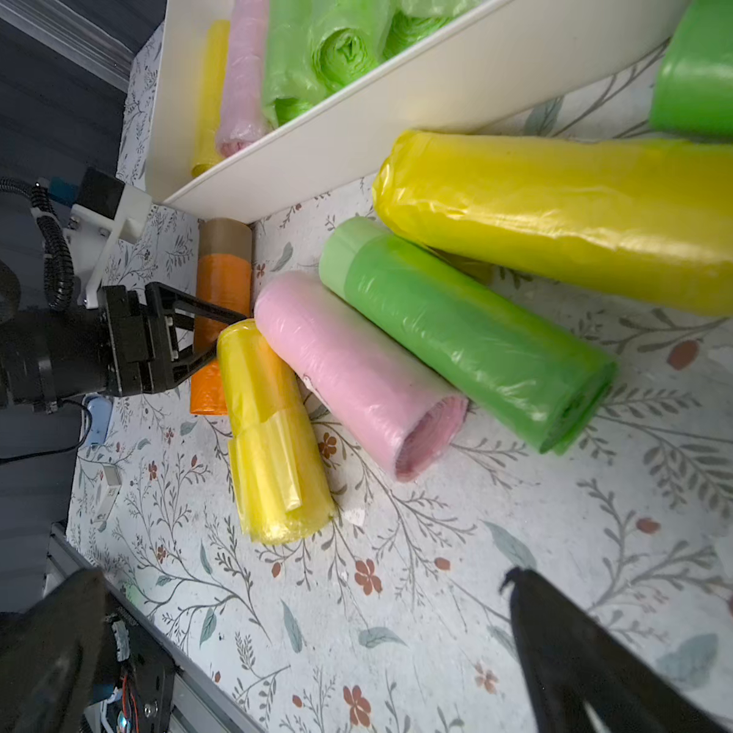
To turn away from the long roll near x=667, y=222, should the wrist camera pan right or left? Left
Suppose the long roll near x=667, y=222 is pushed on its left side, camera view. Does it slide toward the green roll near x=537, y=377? No
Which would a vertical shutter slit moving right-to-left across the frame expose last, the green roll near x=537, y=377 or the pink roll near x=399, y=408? The pink roll
